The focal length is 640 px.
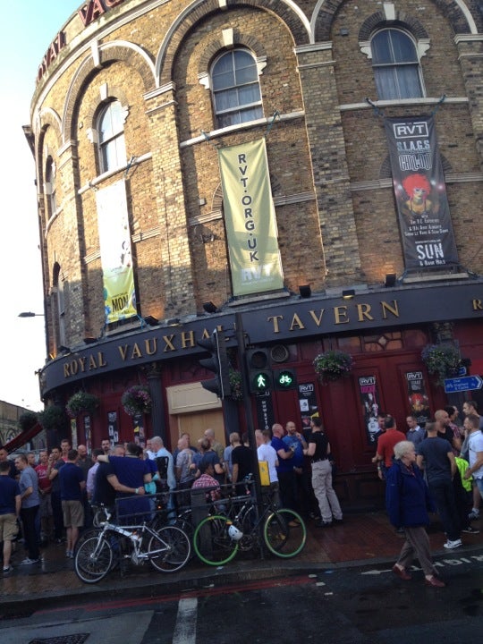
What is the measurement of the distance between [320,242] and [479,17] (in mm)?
6904

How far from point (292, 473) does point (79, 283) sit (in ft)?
29.1

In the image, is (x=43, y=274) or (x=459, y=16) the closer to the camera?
(x=459, y=16)

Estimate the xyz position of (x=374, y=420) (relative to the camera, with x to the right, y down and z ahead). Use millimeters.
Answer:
(2802, 2085, 13531)

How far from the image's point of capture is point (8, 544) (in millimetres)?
10117

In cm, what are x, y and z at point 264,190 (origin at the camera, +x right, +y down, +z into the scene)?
(53, -303, 1484)

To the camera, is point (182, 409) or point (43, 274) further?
point (43, 274)

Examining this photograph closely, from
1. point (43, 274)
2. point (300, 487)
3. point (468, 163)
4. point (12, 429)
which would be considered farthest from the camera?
point (12, 429)

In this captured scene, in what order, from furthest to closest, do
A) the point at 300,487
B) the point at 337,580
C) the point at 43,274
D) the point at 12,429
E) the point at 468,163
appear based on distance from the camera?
the point at 12,429 > the point at 43,274 > the point at 468,163 > the point at 300,487 > the point at 337,580

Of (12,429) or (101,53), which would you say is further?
(12,429)

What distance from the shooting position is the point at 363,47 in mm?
15281

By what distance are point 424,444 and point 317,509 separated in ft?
13.2

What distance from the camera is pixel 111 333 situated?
1641cm

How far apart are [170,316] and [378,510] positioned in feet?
20.8

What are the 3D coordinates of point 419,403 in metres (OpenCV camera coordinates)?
(3.78, 1.74, 13.65)

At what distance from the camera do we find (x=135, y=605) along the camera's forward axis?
7371 mm

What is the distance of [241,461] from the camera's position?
33.9 feet

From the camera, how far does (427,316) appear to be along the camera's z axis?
13578mm

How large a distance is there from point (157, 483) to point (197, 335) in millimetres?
4365

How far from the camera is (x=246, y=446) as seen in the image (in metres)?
10.7

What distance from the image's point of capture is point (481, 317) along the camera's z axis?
45.4 ft

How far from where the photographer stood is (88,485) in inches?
477

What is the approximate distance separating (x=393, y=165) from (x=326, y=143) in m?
1.61
